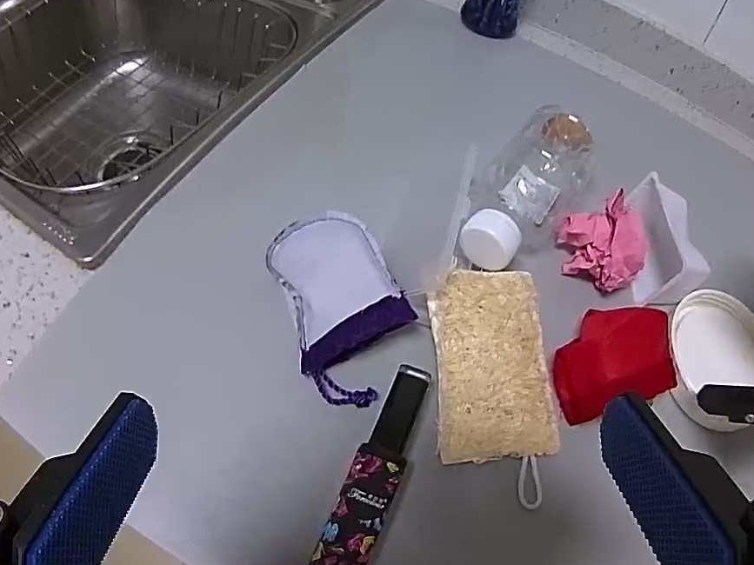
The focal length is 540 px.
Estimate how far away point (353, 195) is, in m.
0.335
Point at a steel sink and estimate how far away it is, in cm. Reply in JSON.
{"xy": [115, 72], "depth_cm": 57.0}
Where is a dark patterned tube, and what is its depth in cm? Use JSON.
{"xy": [363, 511], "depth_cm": 20.6}
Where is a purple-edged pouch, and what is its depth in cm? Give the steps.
Position in the image: (341, 285)
Edge pixels: (296, 326), (402, 291)
Size in the image = sqrt((402 - 296)^2 + (326 - 291)^2) = 112 px
Real size ≈ 5.7 cm
Distance from the camera = focal length * real size / size in the image = 540 * 5.7 / 112 = 27.5 cm
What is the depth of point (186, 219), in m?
0.306
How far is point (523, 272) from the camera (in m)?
0.295
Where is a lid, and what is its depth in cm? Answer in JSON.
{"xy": [723, 355], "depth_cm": 29.5}
